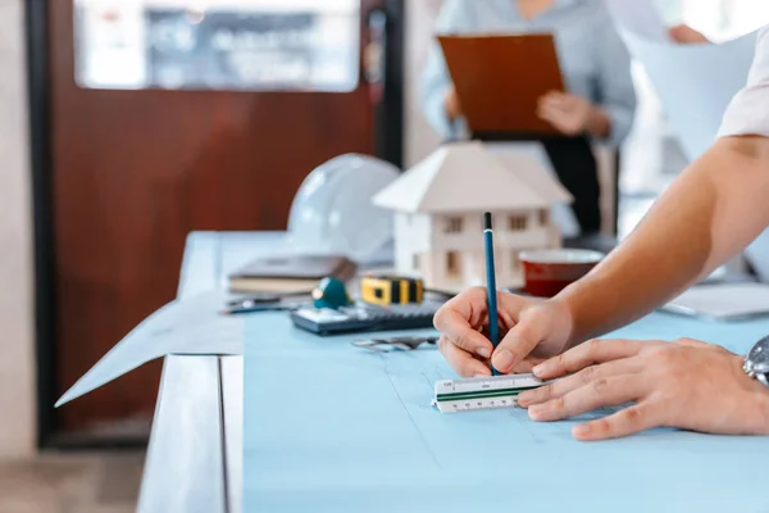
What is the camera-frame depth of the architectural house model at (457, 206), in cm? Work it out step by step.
Edges: (372, 198), (570, 198)
Physical span across the line of sight ≈ 29.6 cm
Apparent span = 570 − 372 = 198 px
Focal length ≈ 950 px
Depth = focal length × physical span / apparent span = 950 × 29.6 / 198 = 142.0 cm
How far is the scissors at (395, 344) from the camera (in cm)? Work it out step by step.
Edges: (353, 345), (437, 340)
Physical span across the line of sight ≈ 9.5 cm
Apparent span = √((437 − 353)² + (345 − 340)²) = 84 px
Depth = focal length × physical span / apparent span = 950 × 9.5 / 84 = 107.4 cm
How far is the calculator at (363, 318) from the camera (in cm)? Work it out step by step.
Edges: (291, 321), (436, 311)
Physical span across the line of sight ≈ 17.8 cm
Apparent span = √((436 − 291)² + (321 − 311)²) = 145 px
Depth = focal length × physical span / apparent span = 950 × 17.8 / 145 = 116.6 cm
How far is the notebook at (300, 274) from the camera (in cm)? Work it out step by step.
Edges: (229, 274), (354, 274)
Physical span across the line of sight ≈ 18.9 cm
Apparent span = 354 − 229 = 125 px
Depth = focal length × physical span / apparent span = 950 × 18.9 / 125 = 143.6 cm
